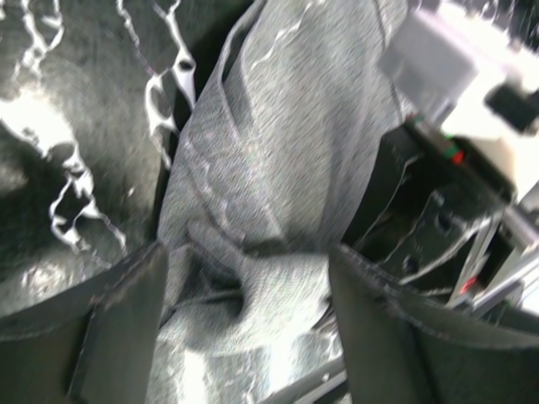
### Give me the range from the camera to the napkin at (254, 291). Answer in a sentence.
That's 7.2 inches.

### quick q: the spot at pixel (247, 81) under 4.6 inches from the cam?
No.

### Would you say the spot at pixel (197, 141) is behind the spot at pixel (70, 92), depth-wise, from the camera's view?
Yes.

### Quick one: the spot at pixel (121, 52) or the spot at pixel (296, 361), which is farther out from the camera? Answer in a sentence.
It would be the spot at pixel (296, 361).

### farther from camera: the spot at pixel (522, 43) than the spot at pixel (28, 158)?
Yes.

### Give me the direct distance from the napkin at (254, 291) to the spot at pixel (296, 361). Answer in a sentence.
My estimate is 4.6 inches.

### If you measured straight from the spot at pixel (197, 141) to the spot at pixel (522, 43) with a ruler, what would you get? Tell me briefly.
Estimated: 15.8 inches.

